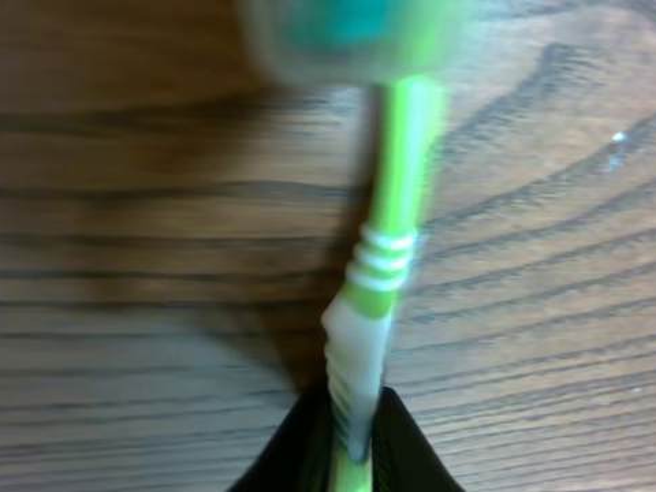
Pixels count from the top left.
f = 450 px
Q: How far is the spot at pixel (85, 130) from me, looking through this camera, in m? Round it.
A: 0.06 m
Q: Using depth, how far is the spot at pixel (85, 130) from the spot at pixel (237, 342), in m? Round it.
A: 0.05 m
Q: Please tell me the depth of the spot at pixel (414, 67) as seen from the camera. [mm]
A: 64 mm
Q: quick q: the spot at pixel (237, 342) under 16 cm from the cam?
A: Yes
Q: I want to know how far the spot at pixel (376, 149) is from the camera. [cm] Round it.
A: 7 cm
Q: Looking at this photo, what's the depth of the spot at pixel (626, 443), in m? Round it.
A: 0.13 m
